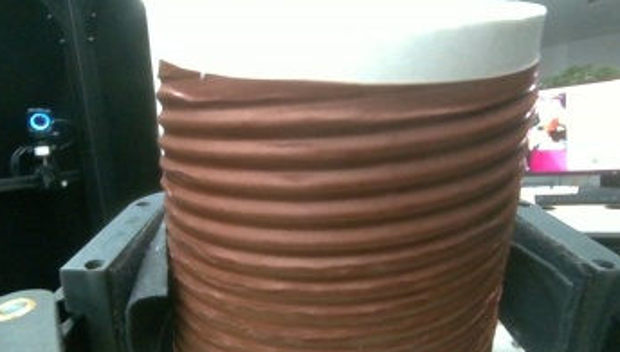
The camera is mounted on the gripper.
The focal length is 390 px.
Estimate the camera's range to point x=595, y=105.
In camera coordinates, point x=595, y=105 has a depth of 1573 millimetres.
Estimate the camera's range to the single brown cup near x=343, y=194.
In camera coordinates, the single brown cup near x=343, y=194 has a depth of 53 millimetres.
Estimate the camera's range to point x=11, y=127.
In camera coordinates, point x=11, y=127 has a depth of 1200 millimetres.
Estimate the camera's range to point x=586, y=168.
In camera coordinates, point x=586, y=168 has a depth of 1604 millimetres.
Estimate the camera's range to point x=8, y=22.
In camera coordinates, point x=8, y=22 has a depth of 1212 millimetres.
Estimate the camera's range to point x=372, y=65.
In camera coordinates, point x=372, y=65 has a depth of 50 millimetres.
